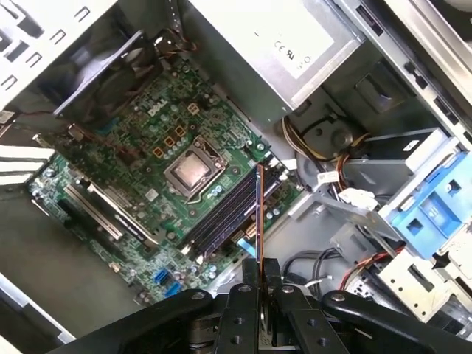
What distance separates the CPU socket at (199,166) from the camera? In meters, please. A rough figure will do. Approximately 0.36 meters
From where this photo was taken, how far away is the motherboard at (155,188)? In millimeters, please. Approximately 359 millimeters
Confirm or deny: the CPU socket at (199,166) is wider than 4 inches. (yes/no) No
